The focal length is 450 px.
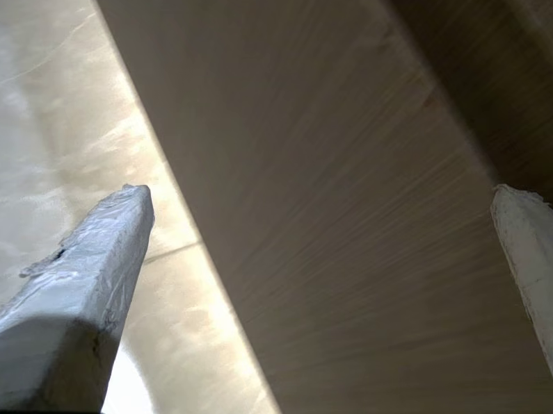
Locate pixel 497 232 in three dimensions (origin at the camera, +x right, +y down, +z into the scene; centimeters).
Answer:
(6.1, 0.7, 12.3)

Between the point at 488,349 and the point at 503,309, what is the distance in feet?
0.07

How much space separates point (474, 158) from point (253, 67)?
0.12 metres

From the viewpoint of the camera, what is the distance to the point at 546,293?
0.09 m

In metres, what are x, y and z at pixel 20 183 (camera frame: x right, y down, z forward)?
(-0.289, -0.026, 0.515)

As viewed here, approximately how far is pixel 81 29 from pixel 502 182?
64.4 centimetres

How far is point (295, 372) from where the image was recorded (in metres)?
0.28

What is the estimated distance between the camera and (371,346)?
0.20m

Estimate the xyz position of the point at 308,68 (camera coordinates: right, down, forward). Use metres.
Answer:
(0.013, -0.054, 0.179)

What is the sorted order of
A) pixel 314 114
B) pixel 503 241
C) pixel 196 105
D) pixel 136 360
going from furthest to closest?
pixel 136 360 > pixel 196 105 > pixel 314 114 > pixel 503 241

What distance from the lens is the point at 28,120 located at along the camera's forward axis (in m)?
0.55

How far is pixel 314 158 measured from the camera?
0.19 metres

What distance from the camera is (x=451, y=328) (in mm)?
156

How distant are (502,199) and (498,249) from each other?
16 mm

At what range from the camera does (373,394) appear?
21.3cm

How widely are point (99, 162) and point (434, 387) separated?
19.20 inches

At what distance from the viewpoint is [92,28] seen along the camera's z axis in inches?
24.98

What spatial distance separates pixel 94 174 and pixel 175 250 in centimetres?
13.4

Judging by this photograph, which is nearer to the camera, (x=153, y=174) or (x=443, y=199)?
(x=443, y=199)

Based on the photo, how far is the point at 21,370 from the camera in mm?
67

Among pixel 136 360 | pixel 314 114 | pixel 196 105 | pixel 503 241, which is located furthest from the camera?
pixel 136 360

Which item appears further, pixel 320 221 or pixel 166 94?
pixel 166 94
